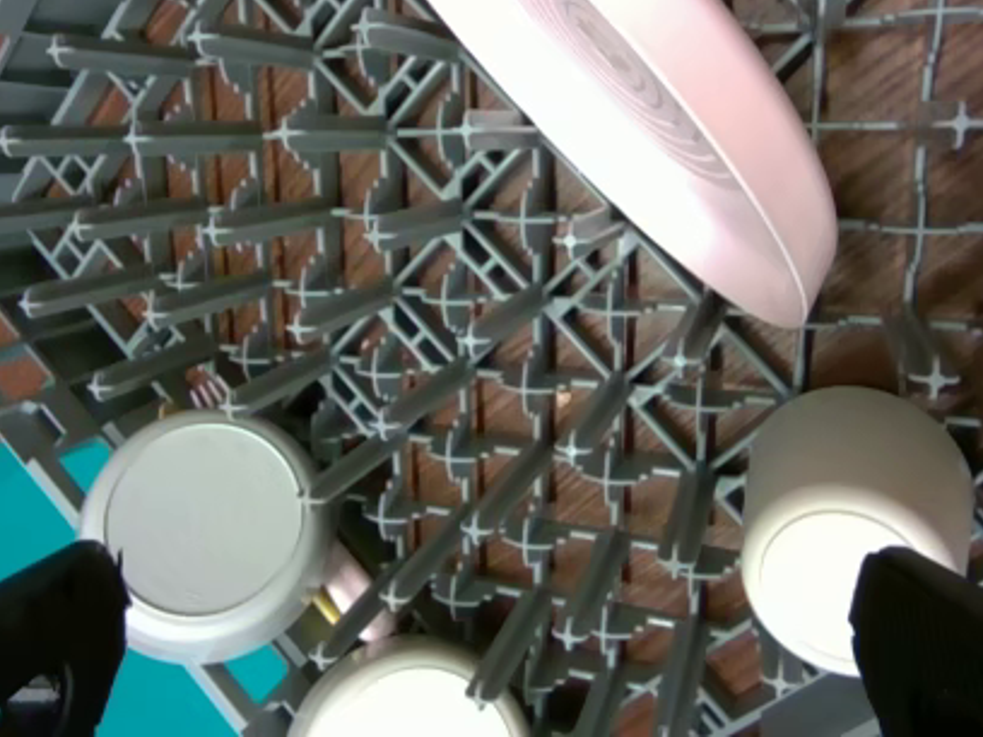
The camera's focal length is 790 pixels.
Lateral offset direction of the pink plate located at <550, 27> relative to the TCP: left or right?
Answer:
Right
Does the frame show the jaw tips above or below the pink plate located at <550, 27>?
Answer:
Below
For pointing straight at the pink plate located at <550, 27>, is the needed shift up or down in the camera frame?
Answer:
Up
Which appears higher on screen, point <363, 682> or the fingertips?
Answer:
The fingertips
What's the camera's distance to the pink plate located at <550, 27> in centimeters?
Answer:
About 29.6 cm
